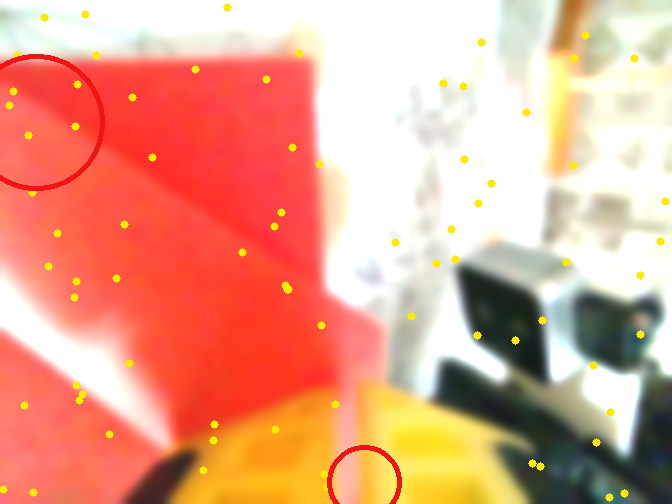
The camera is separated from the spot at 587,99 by 0.591m.
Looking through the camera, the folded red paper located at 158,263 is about 0.064m away.
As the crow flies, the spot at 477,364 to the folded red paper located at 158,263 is 0.323m.
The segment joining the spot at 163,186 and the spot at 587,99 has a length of 0.688m.
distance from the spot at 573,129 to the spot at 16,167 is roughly 0.704m
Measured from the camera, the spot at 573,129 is 0.608m away.
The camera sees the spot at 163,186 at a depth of 0.067m.
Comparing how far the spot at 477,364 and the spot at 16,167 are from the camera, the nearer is the spot at 16,167.
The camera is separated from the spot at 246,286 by 0.077m.
